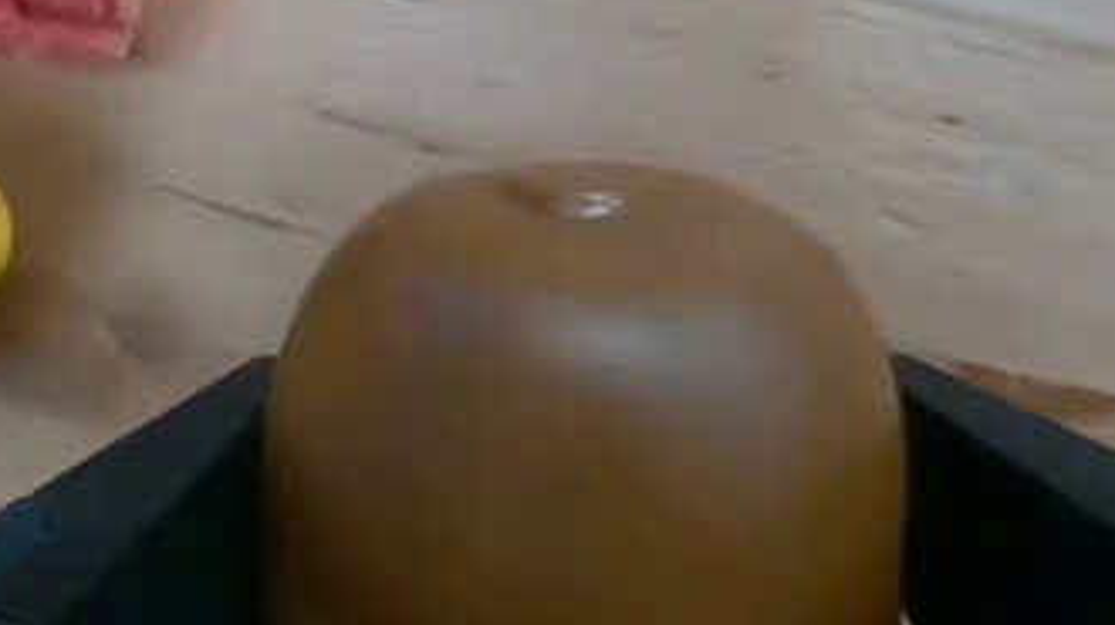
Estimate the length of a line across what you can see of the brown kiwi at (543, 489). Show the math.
Real span: about 4.7 cm
Edge pixels: (268, 489), (907, 489)
Span in pixels = 907 - 268 = 639 px
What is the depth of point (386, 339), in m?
0.077
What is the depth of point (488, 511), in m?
0.071
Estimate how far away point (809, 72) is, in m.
0.105
